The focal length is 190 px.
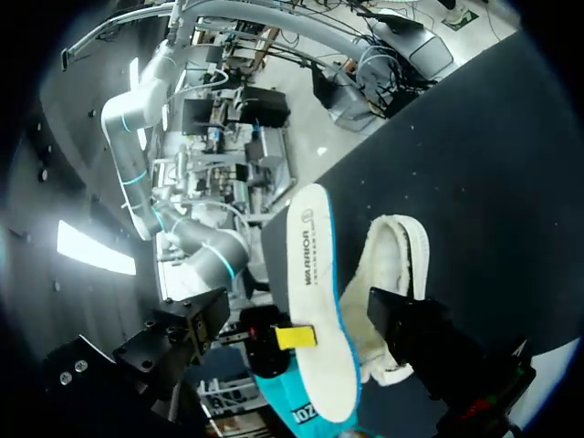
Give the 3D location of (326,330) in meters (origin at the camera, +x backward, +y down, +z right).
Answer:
(-0.150, 0.093, 0.025)

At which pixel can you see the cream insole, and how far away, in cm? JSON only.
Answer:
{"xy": [315, 274], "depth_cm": 16.9}

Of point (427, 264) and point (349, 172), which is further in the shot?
point (349, 172)

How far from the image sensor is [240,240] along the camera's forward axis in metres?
0.41

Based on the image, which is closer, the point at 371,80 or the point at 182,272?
the point at 182,272

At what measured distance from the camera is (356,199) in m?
0.32

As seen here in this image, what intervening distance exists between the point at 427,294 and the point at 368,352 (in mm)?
113

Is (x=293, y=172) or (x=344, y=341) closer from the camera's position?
(x=344, y=341)

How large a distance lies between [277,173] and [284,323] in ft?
6.93

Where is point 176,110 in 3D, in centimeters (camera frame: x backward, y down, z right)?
(-484.3, -393.6, -416.9)

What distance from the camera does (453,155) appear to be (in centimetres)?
16.5

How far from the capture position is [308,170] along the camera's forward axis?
175.1 centimetres

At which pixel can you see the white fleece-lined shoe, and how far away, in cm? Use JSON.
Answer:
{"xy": [400, 245], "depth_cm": 20.1}

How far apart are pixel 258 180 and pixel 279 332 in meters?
2.38

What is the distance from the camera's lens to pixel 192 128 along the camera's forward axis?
189.2cm

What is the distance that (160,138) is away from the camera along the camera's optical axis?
15.670 ft

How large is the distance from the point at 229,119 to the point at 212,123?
21.4 centimetres

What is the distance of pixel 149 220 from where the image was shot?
0.50 meters

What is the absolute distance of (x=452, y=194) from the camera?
17.6 cm
